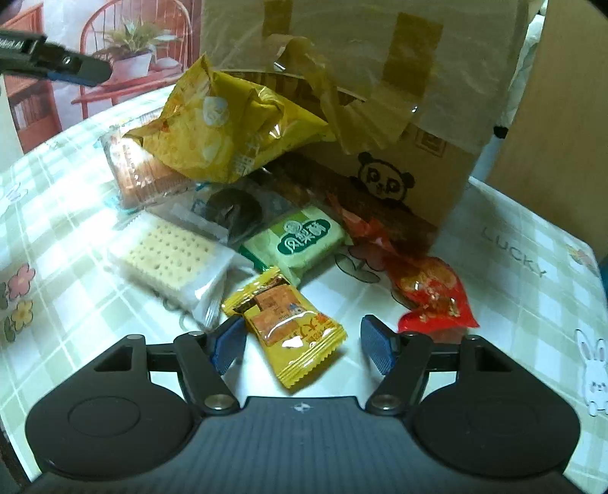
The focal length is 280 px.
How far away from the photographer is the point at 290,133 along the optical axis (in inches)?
7.17

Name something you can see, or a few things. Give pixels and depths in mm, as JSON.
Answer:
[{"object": "taped cardboard box", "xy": [379, 95], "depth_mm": 160}, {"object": "cracker packet", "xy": [170, 258], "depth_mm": 174}]

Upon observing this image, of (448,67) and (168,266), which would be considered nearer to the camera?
(448,67)

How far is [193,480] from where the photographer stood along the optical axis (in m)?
0.033

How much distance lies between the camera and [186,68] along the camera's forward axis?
823 millimetres

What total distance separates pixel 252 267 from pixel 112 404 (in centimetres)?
14.8

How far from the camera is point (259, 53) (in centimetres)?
19.8

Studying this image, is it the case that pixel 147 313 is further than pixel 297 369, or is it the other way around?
pixel 147 313

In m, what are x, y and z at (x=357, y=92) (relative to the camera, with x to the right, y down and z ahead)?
(0.038, -0.107, 0.169)

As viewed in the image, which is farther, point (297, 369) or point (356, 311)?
point (356, 311)

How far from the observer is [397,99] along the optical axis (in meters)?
0.153

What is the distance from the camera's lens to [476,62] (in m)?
0.110

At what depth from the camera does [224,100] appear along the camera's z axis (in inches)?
5.40

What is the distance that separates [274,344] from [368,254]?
4.31 inches

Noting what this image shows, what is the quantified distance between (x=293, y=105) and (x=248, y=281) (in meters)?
0.128

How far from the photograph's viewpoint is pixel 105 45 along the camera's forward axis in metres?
0.589

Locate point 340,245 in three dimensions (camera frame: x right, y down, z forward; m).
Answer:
(0.029, -0.003, 0.211)

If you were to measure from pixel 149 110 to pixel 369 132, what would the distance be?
1.495ft
